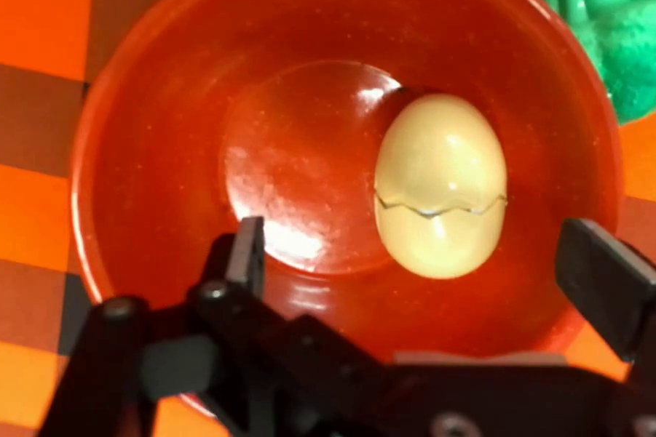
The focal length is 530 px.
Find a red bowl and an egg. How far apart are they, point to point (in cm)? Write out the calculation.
Red bowl: pixel (169, 131), depth ≈ 18.3 cm
Egg: pixel (440, 161), depth ≈ 17.0 cm
Difference in the image plane ≈ 9.0 cm
Depth difference = 18.3 - 17.0 = 1.3 cm
Total distance = √(difference in the image plane² + depth difference²) = √(9.0² + 1.3²) = 9.1 cm
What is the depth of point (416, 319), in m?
0.212
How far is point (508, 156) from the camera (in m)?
0.192
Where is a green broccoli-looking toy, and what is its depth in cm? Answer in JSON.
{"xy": [631, 51], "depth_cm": 15.0}
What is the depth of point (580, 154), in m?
0.162
